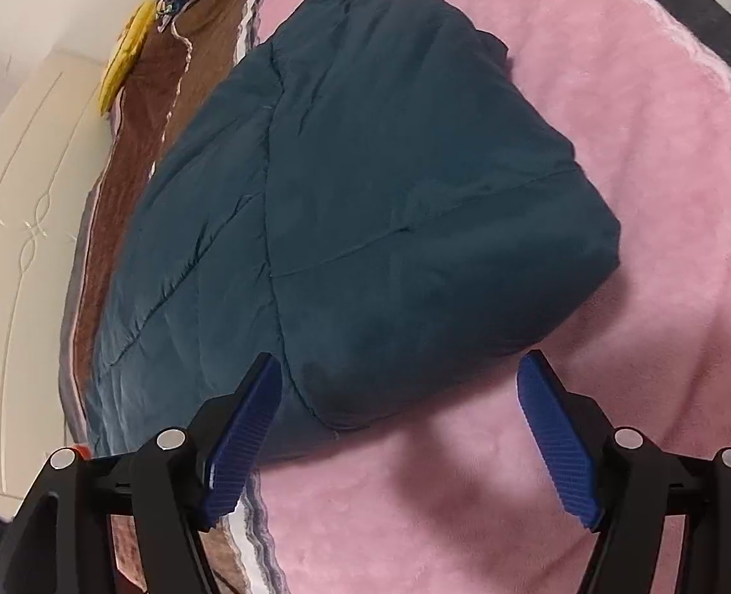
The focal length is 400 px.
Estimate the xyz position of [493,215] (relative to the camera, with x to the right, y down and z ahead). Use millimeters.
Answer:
(38, -24, 113)

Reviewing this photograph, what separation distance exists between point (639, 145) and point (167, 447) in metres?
0.182

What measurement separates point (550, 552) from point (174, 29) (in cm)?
125.9

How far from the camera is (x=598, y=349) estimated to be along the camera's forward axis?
0.122m

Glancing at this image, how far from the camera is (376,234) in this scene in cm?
13.9

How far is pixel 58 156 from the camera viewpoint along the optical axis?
100.2 cm

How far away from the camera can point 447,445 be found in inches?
5.91

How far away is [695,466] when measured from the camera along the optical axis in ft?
0.194

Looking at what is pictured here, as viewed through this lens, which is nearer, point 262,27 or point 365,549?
point 365,549

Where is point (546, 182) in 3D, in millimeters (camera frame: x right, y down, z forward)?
(54, -34, 107)

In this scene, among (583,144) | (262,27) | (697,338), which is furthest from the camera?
(262,27)

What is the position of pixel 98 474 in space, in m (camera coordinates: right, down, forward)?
(-0.061, 0.042, 0.070)

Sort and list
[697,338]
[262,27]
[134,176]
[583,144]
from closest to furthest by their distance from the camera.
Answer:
[697,338], [583,144], [262,27], [134,176]

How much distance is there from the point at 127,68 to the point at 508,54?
1300mm

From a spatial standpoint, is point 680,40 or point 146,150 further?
point 146,150

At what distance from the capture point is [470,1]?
0.197 metres

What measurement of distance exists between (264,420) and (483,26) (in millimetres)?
228

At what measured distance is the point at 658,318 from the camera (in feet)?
0.362

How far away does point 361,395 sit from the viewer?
138mm

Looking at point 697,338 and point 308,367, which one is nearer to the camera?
point 697,338

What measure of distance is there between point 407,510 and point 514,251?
117 mm

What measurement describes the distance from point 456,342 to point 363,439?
83 millimetres

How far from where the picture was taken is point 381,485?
16.5 centimetres
